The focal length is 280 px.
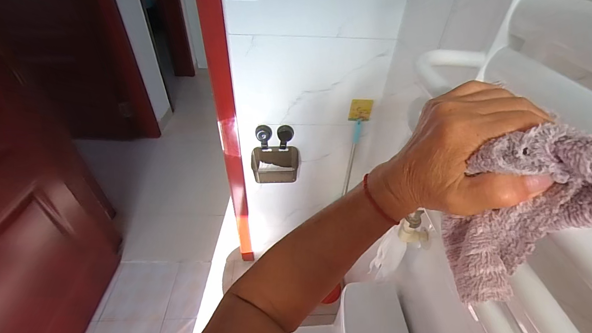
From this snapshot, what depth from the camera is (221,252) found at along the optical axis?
5.421 feet

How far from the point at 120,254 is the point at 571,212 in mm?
1917

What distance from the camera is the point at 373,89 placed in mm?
937

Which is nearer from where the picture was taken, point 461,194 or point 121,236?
point 461,194

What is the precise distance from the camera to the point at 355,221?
0.241 m

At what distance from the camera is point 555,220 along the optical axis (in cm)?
15.3

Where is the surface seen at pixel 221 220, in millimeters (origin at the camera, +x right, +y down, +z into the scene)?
(-477, 346, 1796)

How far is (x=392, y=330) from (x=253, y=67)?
842 millimetres

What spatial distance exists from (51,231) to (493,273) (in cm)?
172.6

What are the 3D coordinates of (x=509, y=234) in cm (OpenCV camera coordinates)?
(13.8, 4.4, 17.9)

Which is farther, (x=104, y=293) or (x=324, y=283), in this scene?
(x=104, y=293)

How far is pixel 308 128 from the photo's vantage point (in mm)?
1052

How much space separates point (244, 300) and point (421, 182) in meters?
0.205

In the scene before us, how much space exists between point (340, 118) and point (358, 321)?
656 millimetres

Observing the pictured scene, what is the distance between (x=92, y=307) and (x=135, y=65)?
1680 millimetres

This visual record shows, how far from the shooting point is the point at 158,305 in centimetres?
145.7

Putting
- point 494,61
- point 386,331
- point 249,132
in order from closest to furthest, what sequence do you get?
point 494,61 < point 386,331 < point 249,132

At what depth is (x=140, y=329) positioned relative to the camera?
140.8cm

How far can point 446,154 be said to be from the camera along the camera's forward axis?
0.186 meters

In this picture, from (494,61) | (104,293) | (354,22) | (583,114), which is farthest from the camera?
(104,293)

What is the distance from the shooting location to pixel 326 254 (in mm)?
262

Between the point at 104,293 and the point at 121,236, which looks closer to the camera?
the point at 104,293

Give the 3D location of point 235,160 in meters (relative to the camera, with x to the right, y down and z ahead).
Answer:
(-0.240, -0.024, 1.104)
